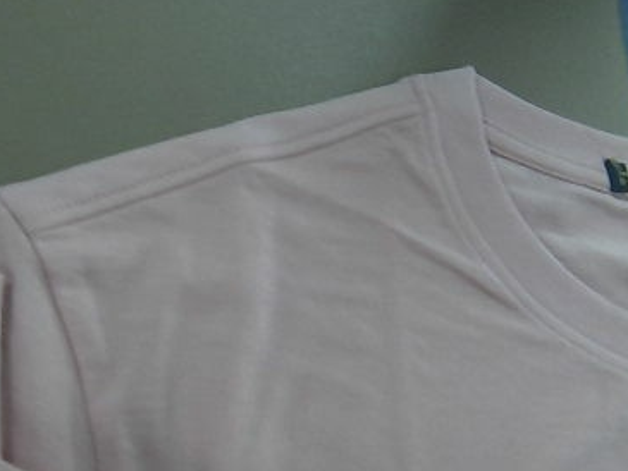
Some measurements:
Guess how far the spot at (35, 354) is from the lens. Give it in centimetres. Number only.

19.2

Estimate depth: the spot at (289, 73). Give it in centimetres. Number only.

25.0

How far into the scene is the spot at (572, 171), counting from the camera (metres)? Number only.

0.267

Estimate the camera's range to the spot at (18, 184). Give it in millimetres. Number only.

208

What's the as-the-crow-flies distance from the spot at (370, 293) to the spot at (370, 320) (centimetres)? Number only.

0.8

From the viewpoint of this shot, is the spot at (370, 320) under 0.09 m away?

Nope

